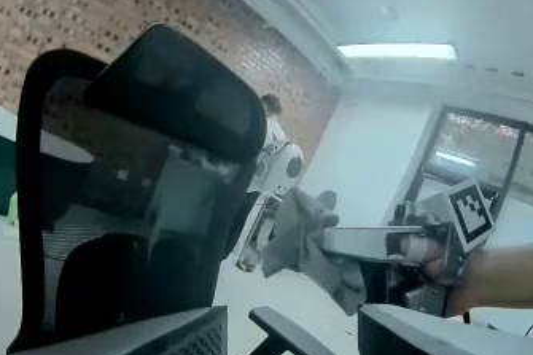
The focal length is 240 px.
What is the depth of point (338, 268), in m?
0.206
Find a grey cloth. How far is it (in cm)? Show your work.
Pixel: (303, 218)
Edge pixels: (274, 228), (360, 269)
Size in pixels = √((360 - 274)² + (269 - 228)²) = 95 px
Real size ≈ 8.9 cm
Depth = focal length × real size / size in pixels = 240 × 8.9 / 95 = 22.5 cm
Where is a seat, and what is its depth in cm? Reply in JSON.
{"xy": [137, 153], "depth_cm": 37.8}
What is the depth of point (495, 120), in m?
2.235
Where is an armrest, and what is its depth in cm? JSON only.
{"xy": [285, 335], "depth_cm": 51.4}
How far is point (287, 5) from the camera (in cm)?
218.0
